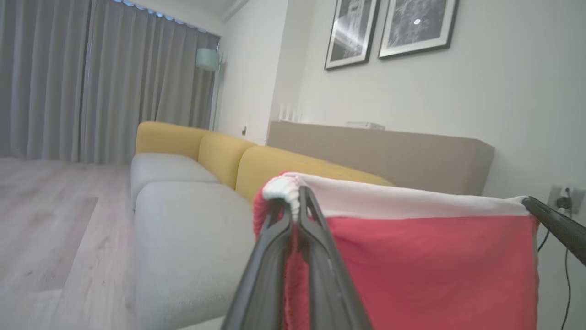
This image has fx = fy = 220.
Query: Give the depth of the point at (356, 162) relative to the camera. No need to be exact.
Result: 1.2m
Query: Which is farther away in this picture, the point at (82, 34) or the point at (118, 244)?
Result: The point at (82, 34)
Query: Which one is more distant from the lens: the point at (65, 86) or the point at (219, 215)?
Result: The point at (65, 86)
